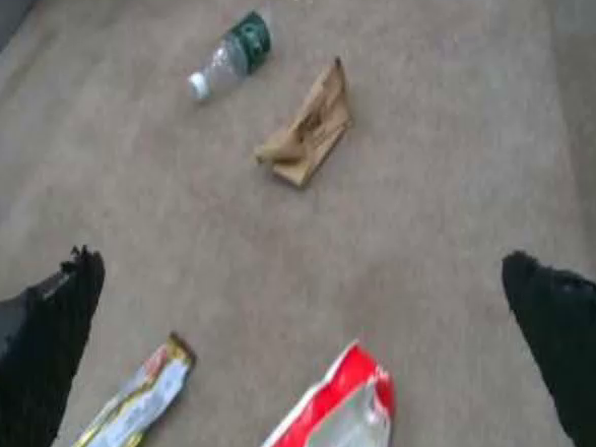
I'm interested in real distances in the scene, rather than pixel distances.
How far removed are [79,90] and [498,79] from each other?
0.719 m

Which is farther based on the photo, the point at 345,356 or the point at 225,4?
the point at 225,4

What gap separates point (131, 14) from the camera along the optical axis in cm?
105.8

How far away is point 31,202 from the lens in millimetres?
738

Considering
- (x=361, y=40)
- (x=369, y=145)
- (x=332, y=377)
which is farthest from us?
(x=361, y=40)

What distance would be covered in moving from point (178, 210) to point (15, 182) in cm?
30.9

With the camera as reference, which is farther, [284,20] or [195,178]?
[284,20]

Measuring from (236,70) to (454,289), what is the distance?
46.4 cm

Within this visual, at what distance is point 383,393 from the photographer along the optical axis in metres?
0.455

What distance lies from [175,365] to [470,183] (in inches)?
15.62

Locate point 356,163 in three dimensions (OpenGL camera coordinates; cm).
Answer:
(7.9, 6.0, -68.5)

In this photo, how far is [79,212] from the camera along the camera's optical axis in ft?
2.327

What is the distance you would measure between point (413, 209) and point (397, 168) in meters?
0.064

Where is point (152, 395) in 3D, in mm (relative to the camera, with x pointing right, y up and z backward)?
(-155, -137, -505)

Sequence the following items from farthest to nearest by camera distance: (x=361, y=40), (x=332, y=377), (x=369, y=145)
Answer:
1. (x=361, y=40)
2. (x=369, y=145)
3. (x=332, y=377)

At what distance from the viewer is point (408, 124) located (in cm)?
71.6

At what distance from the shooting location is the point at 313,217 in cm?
63.8

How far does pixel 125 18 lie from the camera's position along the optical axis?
3.443 ft

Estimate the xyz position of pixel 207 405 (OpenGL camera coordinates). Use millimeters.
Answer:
(-95, -143, -501)

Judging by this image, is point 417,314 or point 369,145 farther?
point 369,145

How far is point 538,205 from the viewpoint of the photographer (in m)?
0.598

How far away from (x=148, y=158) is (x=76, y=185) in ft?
0.382

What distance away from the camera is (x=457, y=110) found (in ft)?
2.353
